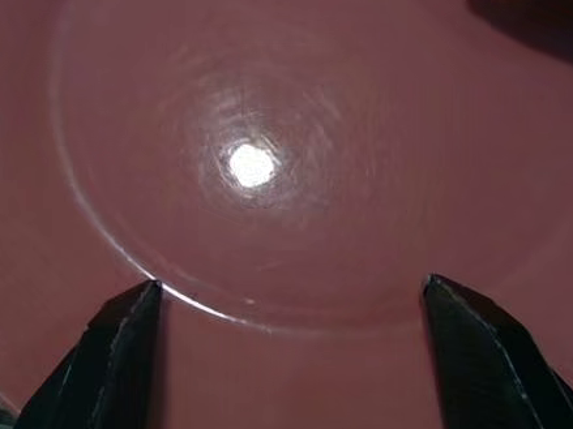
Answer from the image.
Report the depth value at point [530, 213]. Around 0.123 m.
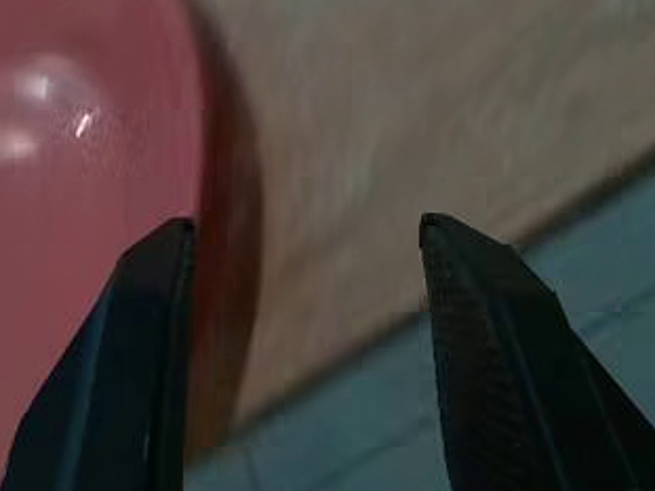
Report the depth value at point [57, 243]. Around 0.206 m.
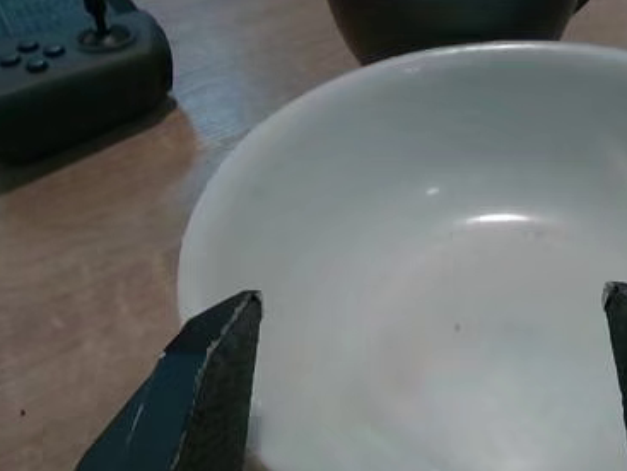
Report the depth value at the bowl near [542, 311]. Around 0.185 m.
